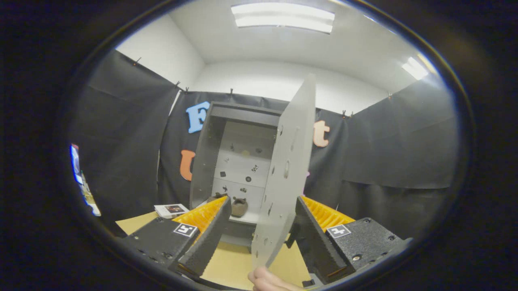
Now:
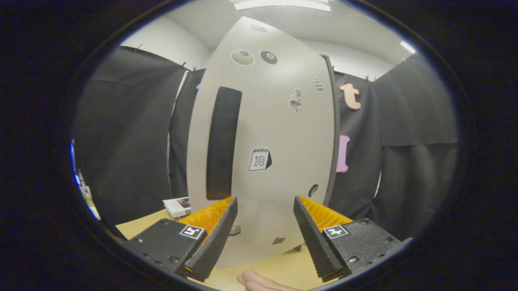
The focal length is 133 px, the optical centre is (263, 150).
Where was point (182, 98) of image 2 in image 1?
[174, 118]
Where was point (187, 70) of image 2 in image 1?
[180, 89]
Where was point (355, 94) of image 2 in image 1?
[325, 132]
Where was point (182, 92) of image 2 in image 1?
[174, 111]
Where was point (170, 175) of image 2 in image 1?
[158, 184]
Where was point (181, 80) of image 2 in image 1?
[174, 99]
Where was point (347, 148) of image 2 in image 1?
[307, 181]
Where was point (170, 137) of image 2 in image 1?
[161, 152]
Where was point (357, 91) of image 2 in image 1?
[328, 129]
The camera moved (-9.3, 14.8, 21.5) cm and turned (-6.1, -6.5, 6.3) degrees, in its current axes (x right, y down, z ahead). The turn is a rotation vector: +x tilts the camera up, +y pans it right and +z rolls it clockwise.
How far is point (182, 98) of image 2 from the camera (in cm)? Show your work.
Match in image 1: (174, 118)
Lens distortion: too large to triangulate
Depth ≈ 101.2 cm
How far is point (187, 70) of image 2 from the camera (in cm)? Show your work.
Match in image 1: (180, 89)
Lens distortion: too large to triangulate
Depth ≈ 101.5 cm
